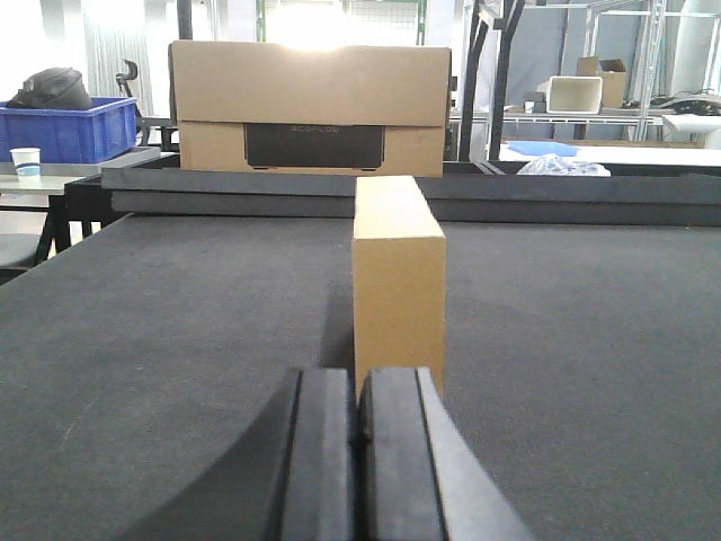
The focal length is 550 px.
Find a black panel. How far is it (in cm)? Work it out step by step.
Location: (316, 147)
Edges: (245, 145), (383, 148)
Span in the image = √((383 − 245)² + (148 − 145)²) = 138 px
True span ≈ 24.7 cm
Depth = focal length × true span ÷ span in the image = 550 × 24.7 ÷ 138 = 98.4 cm
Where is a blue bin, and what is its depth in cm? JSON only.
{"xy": [70, 123], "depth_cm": 158.2}
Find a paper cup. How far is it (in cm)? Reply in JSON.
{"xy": [24, 160], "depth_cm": 146.1}
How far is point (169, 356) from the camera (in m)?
0.497
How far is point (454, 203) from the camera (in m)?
0.994
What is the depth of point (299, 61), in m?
0.947
